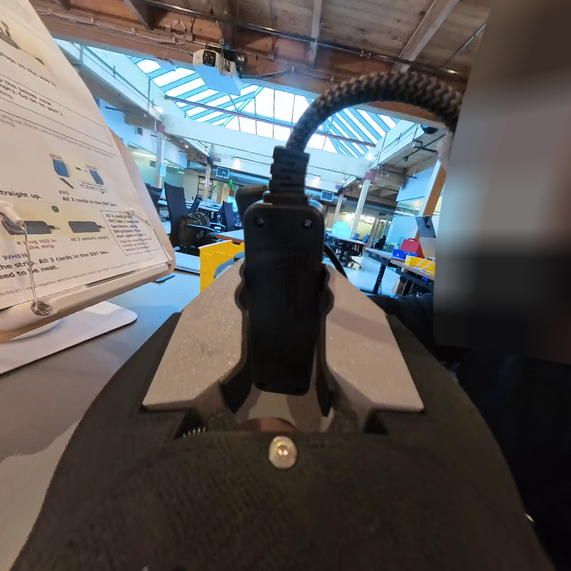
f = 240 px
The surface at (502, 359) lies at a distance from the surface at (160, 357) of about 1.3 feet.
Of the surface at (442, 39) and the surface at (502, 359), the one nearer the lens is the surface at (502, 359).
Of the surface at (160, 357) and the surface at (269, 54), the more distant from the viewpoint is the surface at (269, 54).
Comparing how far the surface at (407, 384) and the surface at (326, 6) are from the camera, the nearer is the surface at (407, 384).
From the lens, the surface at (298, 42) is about 11.2 feet away.
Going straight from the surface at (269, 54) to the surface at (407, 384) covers 15.8 feet.
